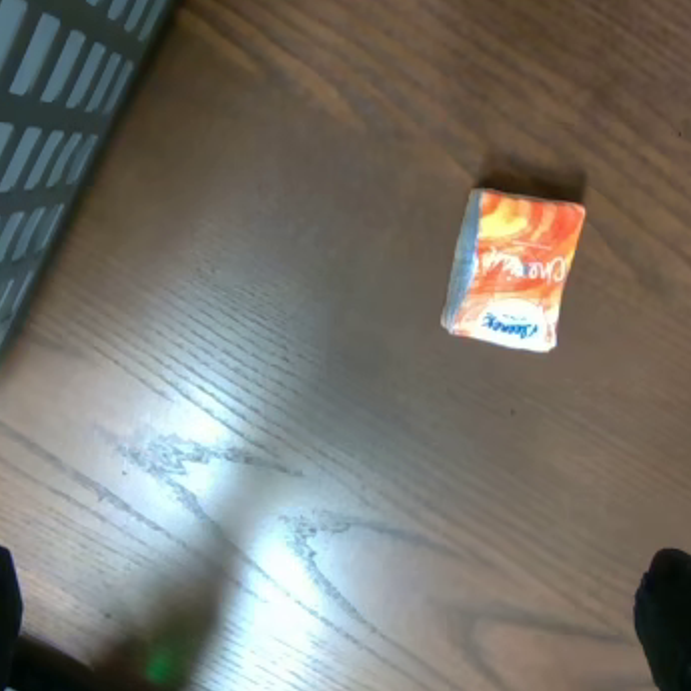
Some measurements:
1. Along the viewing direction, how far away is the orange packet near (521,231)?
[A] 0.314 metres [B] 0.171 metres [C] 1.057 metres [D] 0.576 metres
A
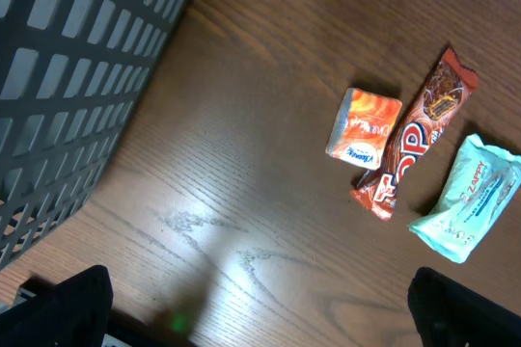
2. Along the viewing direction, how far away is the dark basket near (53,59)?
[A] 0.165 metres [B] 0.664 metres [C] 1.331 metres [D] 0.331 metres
A
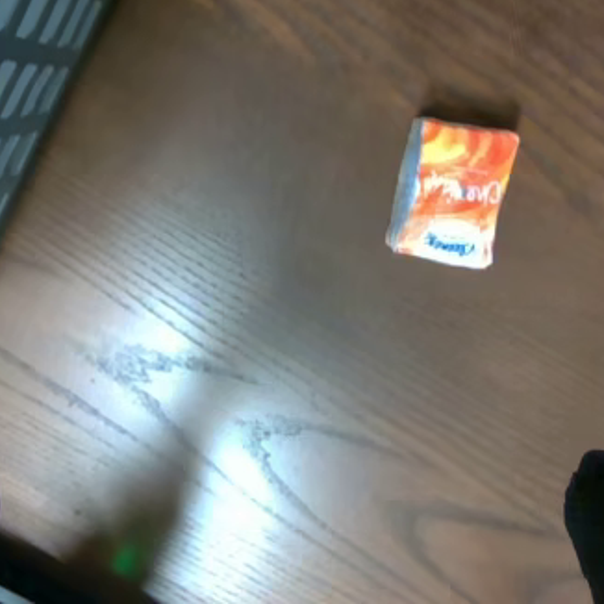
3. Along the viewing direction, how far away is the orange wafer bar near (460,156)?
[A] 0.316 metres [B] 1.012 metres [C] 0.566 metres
A
